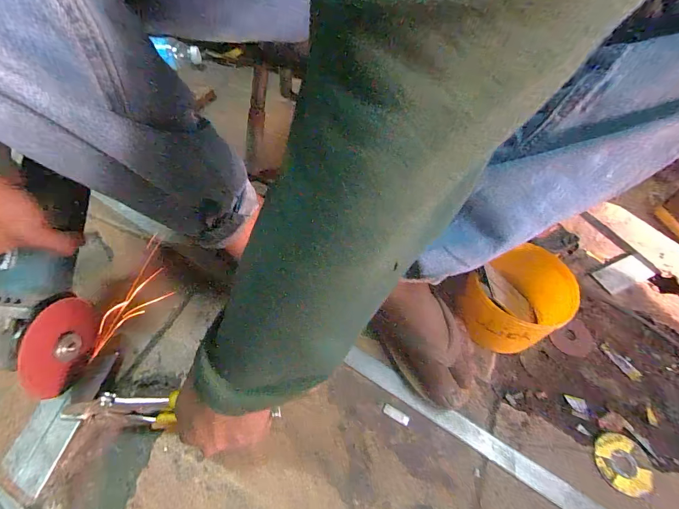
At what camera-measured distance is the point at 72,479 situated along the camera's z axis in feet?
1.115

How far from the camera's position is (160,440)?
0.352 meters

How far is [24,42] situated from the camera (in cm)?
16.5

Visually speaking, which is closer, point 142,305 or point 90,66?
point 90,66

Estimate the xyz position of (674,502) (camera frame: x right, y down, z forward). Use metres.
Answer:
(0.313, 0.231, 0.302)

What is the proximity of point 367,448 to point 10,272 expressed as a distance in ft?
1.268

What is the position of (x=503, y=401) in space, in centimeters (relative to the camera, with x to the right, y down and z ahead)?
(18.6, 16.7, 37.6)

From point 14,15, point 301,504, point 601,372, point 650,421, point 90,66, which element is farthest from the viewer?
point 601,372

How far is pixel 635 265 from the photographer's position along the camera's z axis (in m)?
0.480

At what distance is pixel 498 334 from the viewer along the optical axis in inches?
15.01

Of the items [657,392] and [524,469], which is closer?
[524,469]

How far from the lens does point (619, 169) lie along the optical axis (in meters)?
0.276

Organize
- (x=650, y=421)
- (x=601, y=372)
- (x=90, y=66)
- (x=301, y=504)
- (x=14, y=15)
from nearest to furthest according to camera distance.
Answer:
(x=14, y=15) → (x=90, y=66) → (x=301, y=504) → (x=650, y=421) → (x=601, y=372)

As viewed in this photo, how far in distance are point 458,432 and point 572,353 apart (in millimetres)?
189

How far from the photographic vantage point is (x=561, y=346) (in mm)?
420

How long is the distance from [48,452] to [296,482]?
0.773 ft

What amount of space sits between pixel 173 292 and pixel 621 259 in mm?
635

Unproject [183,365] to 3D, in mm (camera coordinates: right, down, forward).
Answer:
(-185, 133, 407)

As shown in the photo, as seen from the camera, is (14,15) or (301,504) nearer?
(14,15)

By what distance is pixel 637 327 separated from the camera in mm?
419

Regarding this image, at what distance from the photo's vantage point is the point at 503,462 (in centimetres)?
33.8

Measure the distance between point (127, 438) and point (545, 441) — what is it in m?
0.442

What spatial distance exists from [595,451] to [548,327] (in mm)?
136
